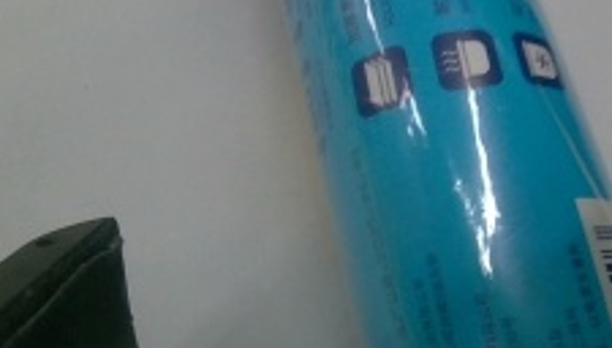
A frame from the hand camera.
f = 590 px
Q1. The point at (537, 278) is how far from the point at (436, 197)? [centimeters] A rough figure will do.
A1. 2

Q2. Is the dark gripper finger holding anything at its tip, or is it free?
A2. It's free.

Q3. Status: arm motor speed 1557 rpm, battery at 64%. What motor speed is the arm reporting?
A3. The arm is reporting a motor speed of 1557 rpm.

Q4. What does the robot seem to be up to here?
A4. It seems to be moving its gripper near a shiny packaged item, perhaps to pick it up.

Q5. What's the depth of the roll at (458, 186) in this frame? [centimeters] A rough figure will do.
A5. 10

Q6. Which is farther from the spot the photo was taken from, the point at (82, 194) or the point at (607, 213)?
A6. point at (82, 194)

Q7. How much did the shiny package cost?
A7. Can't tell from the photo.

